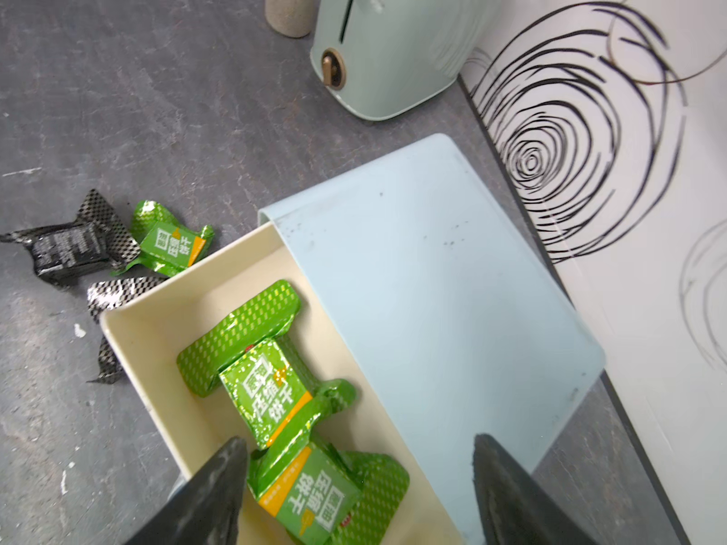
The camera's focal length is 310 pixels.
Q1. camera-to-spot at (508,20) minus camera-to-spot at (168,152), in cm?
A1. 14.7 cm

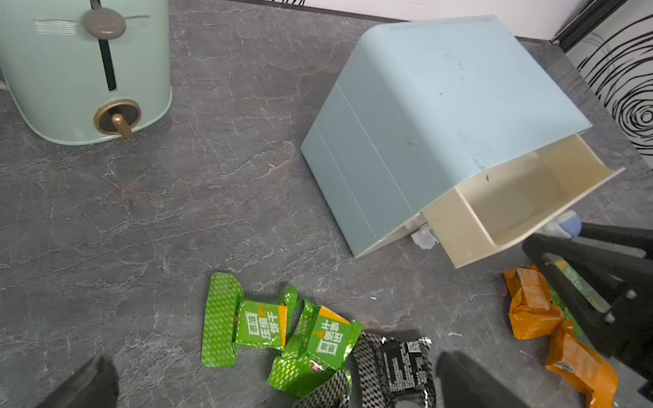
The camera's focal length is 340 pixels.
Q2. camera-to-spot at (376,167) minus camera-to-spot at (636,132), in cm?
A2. -45.2 cm

